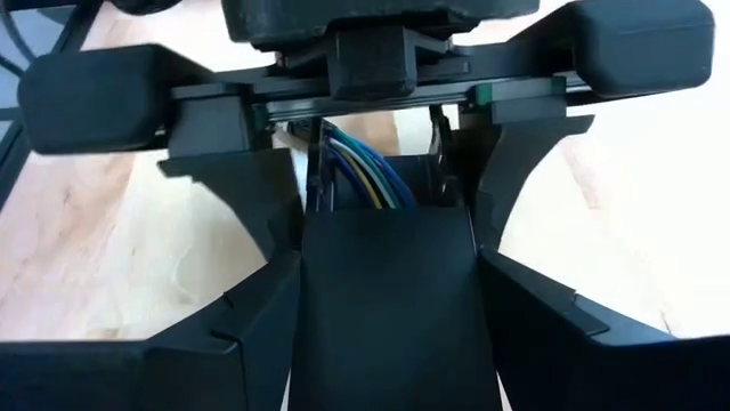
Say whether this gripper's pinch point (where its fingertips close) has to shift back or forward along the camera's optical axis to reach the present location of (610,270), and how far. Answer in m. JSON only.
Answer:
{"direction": "forward", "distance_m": 0.032}

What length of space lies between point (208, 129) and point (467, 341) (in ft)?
0.269

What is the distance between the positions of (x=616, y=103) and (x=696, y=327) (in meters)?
0.111

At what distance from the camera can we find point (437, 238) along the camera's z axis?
0.095 metres

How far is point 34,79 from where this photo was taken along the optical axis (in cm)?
7.8

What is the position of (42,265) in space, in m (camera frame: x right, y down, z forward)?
(-0.123, 0.023, 0.140)

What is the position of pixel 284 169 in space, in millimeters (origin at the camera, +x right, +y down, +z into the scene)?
(-24, -11, 108)

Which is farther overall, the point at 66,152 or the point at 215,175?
the point at 215,175

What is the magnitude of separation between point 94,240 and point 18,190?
0.047 metres

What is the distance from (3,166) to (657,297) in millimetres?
276

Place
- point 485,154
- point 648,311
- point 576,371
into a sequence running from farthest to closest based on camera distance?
point 648,311 > point 485,154 > point 576,371

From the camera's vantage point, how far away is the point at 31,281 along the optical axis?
13.7 centimetres

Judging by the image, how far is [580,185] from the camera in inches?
6.32

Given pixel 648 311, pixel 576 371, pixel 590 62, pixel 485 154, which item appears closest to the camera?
pixel 576 371

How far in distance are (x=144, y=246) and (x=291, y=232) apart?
0.073 m

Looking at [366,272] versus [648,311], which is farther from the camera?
[648,311]

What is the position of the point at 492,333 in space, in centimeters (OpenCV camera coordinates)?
(3.1, 3.1, 9.0)

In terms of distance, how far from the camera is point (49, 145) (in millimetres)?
77

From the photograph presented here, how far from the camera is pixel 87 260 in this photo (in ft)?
0.463

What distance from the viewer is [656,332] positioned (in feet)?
0.201

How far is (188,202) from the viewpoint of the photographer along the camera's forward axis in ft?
0.516

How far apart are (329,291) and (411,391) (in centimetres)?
2.8

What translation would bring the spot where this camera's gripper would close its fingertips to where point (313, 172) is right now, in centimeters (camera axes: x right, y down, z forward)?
(-2.6, -2.8, 0.0)

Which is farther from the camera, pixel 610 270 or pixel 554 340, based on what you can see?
pixel 610 270

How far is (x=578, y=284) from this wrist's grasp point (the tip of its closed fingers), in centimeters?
7.6

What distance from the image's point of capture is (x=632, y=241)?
0.147 meters

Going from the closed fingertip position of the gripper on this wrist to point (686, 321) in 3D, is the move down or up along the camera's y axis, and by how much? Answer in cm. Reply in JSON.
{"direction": "down", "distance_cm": 2.3}
